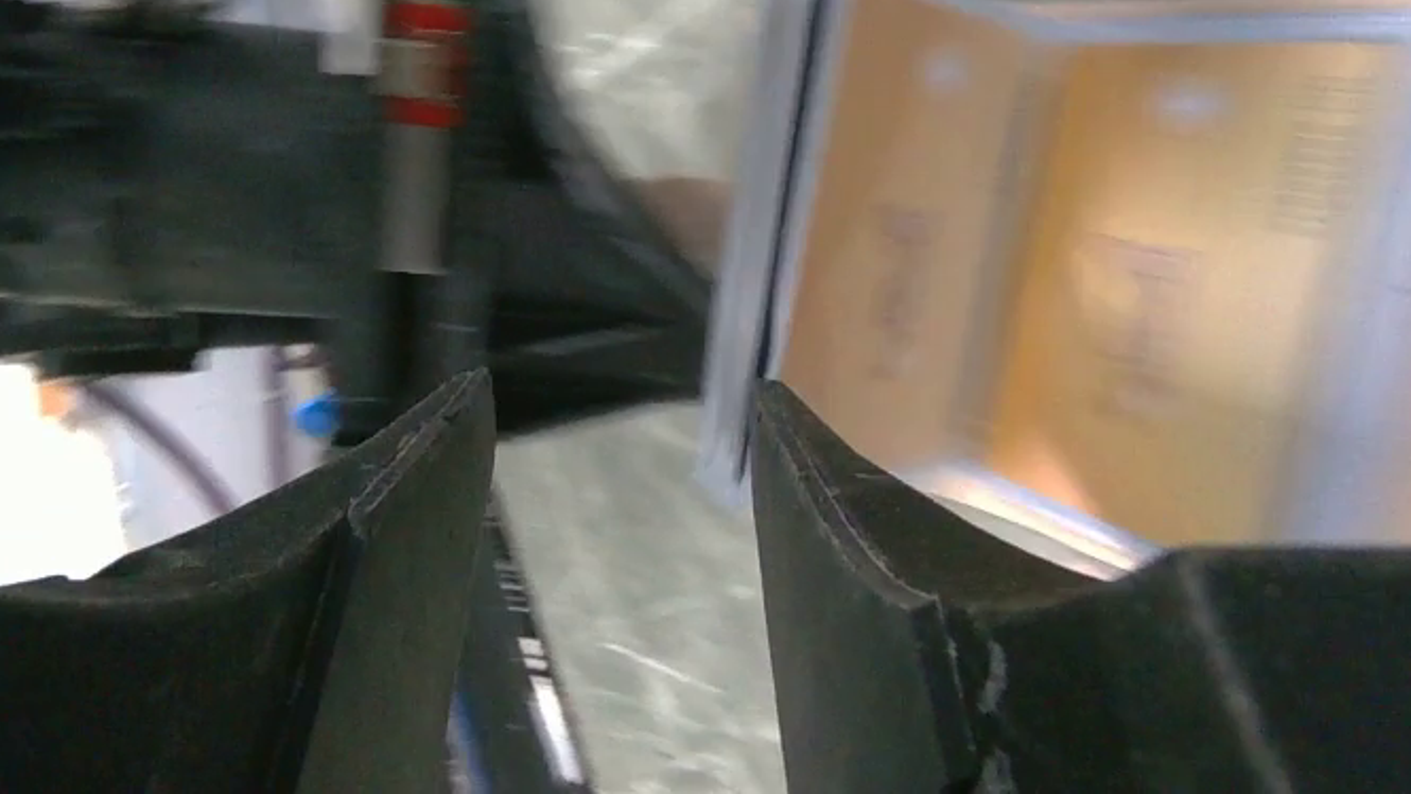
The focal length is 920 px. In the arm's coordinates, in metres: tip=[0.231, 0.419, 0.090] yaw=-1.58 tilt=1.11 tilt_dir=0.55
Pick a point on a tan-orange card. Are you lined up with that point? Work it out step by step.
Tan-orange card: pixel (1138, 285)
Going straight down, the gripper lands at: (911, 360)
Offset right in the picture ≈ 0.049 m
Offset up in the picture ≈ 0.018 m
Picture right, in the arm's axes = (cos(yaw), sin(yaw)) = (cos(-1.58), sin(-1.58)) = (-0.009, -1.000)
Picture up, in the arm's axes = (-sin(yaw), cos(yaw)) = (1.000, -0.009)
Move = offset right · picture right + offset up · picture up = 0.049 · (-0.009, -1.000) + 0.018 · (1.000, -0.009) = (0.018, -0.049) m
New position = tip + move = (0.231, 0.419) + (0.018, -0.049) = (0.249, 0.370) m
Length of the move = √(0.018² + (-0.049)²) = 0.052 m
Lined up (within 0.02 m)? 0.052 ≥ 0.02, so no
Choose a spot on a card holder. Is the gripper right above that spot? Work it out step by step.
Card holder: pixel (1095, 243)
Going straight down, the gripper lands at: (911, 360)
Offset right in the picture ≈ 0.041 m
Offset up in the picture ≈ 0.026 m
Picture right, in the arm's axes = (cos(yaw), sin(yaw)) = (cos(-1.58), sin(-1.58)) = (-0.009, -1.000)
Picture up, in the arm's axes = (-sin(yaw), cos(yaw)) = (1.000, -0.009)
Move = offset right · picture right + offset up · picture up = 0.041 · (-0.009, -1.000) + 0.026 · (1.000, -0.009) = (0.026, -0.041) m
New position = tip + move = (0.231, 0.419) + (0.026, -0.041) = (0.257, 0.378) m
Length of the move = √(0.026² + (-0.041)²) = 0.049 m
Lined up (within 0.02 m)? 0.049 ≥ 0.02, so no
